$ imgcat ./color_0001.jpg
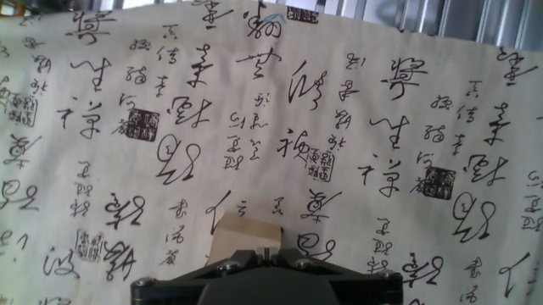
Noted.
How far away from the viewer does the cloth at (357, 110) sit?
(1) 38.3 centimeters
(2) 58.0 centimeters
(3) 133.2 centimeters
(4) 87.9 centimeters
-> (1) 38.3 centimeters
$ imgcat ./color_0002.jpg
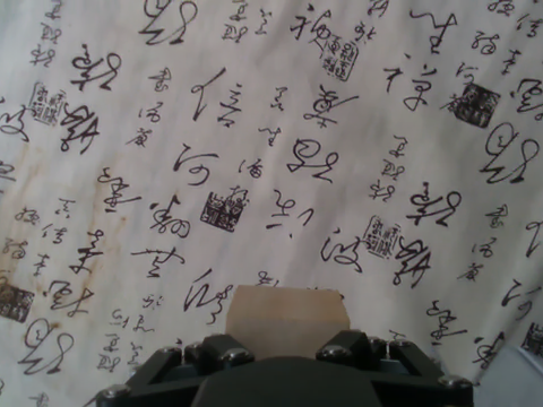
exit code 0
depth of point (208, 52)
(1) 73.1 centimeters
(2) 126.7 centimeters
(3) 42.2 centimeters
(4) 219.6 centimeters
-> (3) 42.2 centimeters
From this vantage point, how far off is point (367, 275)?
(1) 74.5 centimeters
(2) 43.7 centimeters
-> (2) 43.7 centimeters
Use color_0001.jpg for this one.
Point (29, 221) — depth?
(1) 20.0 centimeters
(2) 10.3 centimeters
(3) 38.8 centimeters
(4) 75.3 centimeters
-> (3) 38.8 centimeters
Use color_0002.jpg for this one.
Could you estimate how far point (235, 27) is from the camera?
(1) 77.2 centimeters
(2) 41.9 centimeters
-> (2) 41.9 centimeters
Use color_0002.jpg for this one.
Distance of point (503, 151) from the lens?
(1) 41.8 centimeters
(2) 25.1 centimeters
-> (1) 41.8 centimeters
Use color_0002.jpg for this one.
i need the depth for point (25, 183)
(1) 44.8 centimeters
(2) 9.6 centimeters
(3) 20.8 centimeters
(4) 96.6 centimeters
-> (1) 44.8 centimeters
